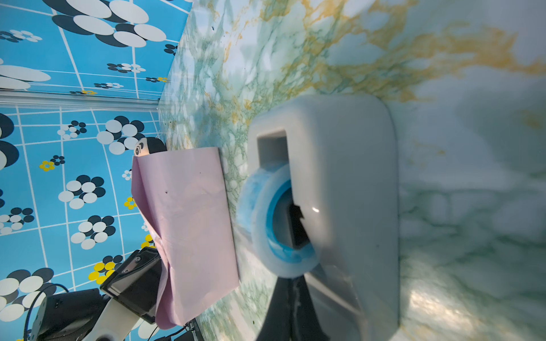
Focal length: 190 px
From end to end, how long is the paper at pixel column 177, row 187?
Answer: It measures roughly 0.180 metres.
